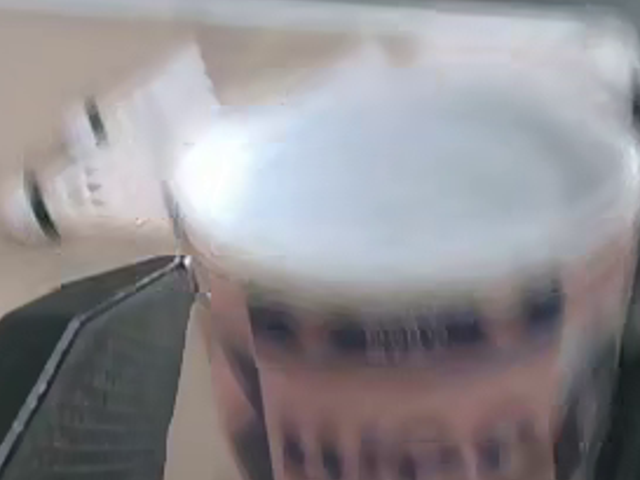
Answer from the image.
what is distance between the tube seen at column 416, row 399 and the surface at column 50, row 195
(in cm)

~30.3 centimetres

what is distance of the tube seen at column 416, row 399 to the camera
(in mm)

~112 millimetres

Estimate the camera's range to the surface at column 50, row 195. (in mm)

~388 millimetres

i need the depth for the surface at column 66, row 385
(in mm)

~72 millimetres

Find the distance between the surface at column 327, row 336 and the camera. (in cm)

~11.0 centimetres

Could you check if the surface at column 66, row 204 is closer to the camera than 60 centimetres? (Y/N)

Y

